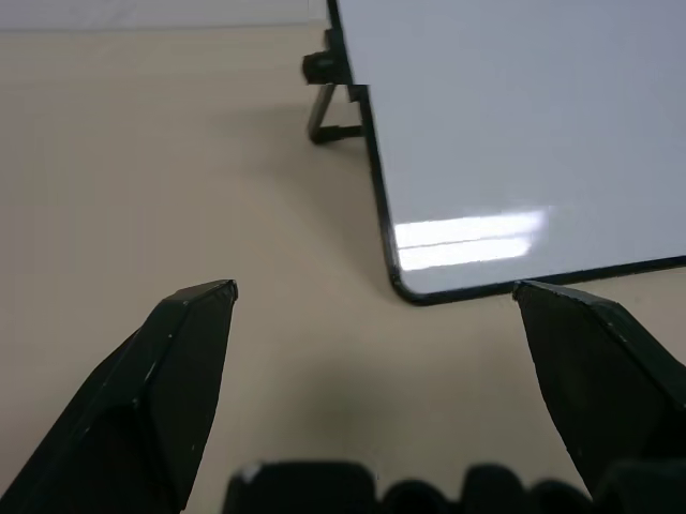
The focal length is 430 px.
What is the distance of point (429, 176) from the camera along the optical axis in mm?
178

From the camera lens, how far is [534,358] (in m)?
0.09

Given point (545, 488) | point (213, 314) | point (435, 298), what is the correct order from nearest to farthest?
1. point (545, 488)
2. point (213, 314)
3. point (435, 298)

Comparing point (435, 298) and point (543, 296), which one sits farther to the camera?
point (435, 298)

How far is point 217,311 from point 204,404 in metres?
0.02

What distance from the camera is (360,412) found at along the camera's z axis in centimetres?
12.4

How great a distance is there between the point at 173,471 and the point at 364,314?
10.5 cm

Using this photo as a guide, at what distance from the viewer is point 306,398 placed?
0.12m

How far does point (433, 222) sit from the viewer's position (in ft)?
0.57

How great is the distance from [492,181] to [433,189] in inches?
1.08

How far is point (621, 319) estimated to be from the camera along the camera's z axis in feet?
0.23

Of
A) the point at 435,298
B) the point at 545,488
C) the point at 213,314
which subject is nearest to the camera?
the point at 545,488

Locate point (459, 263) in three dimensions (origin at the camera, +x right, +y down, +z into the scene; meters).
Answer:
(0.047, 0.002, 0.172)

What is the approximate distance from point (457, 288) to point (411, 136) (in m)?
0.07

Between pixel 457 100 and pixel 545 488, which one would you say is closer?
pixel 545 488

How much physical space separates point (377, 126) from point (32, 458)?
0.16m

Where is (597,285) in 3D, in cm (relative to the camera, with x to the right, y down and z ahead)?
(10.9, 1.1, 17.9)

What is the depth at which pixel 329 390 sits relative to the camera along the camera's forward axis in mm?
128

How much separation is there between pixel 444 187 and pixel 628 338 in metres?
0.12

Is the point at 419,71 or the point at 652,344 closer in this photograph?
the point at 652,344

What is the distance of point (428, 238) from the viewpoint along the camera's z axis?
0.564ft

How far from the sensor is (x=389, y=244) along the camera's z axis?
16.9cm

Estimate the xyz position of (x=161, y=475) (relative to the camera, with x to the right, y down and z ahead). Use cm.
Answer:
(-2.8, 3.3, 6.4)
